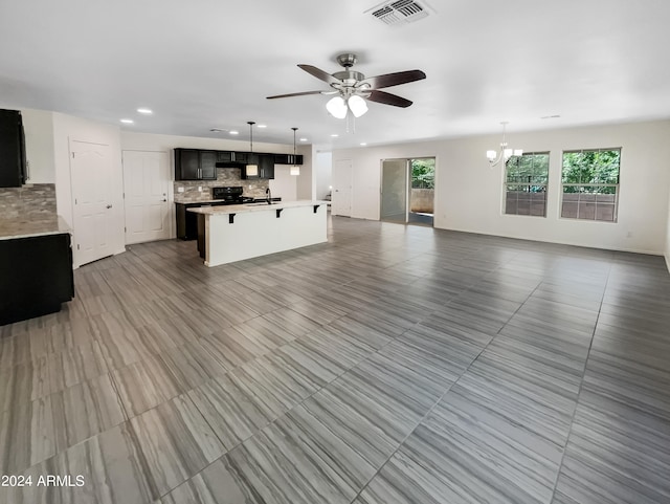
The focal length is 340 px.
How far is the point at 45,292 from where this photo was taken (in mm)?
3668

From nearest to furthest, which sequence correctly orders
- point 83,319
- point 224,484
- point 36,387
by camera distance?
point 224,484, point 36,387, point 83,319

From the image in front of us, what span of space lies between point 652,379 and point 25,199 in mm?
7827

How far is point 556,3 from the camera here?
2.18 metres

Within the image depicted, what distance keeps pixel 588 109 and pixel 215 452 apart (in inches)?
261

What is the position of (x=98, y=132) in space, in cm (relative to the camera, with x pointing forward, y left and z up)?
(618, 428, 216)

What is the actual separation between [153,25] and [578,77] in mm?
4101

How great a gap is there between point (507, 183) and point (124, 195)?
908cm

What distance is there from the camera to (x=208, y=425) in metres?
2.04

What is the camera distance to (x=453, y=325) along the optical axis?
3.50m

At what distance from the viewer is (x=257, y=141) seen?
967 cm

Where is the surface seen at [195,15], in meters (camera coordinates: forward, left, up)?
(2.31, 0.95, 1.61)

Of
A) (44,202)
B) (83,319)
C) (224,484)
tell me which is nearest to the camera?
(224,484)

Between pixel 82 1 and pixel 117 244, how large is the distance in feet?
18.3

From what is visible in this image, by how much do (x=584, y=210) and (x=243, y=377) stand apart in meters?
8.22

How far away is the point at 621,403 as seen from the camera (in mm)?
2283

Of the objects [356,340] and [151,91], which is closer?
[356,340]

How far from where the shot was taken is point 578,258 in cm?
649

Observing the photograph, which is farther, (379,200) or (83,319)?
(379,200)

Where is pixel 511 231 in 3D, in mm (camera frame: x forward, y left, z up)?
(8617, -4459, 529)

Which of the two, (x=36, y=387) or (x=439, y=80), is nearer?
(x=36, y=387)

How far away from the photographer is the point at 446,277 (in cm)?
520

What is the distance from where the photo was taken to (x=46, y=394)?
232 centimetres
